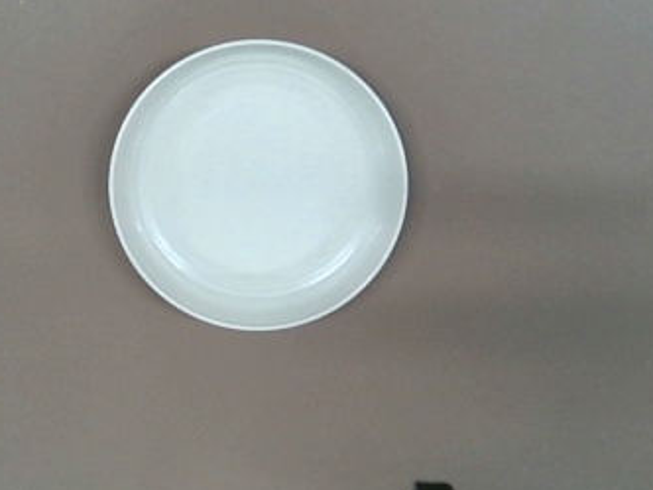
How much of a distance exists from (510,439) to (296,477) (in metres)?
0.167

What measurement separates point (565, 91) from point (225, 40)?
0.231 metres

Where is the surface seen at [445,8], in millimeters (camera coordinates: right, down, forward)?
(77, -155, 504)

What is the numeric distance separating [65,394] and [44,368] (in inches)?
1.02

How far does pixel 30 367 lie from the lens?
0.552 m

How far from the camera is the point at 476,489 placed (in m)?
0.615

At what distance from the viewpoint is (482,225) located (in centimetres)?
55.1

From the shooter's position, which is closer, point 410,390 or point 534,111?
point 534,111

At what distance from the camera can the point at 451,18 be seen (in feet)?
1.661

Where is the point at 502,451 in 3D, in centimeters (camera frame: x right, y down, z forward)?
(13.4, 15.9, 60.7)

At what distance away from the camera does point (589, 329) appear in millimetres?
582

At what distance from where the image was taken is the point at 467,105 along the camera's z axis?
0.524 meters

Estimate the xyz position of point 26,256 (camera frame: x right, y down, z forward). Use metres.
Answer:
(-0.215, 0.009, 0.527)

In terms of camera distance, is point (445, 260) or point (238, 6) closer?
point (238, 6)

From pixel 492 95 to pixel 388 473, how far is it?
297 millimetres

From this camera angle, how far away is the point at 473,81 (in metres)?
0.520

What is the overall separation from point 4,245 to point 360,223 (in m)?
0.253

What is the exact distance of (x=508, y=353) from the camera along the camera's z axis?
0.582m

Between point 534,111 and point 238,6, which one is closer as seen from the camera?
point 238,6

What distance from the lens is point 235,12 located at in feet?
1.611

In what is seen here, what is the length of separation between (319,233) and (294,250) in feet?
0.072

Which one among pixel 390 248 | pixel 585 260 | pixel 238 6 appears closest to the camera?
pixel 238 6

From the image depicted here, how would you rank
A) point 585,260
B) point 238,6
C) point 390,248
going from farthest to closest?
point 585,260 → point 390,248 → point 238,6
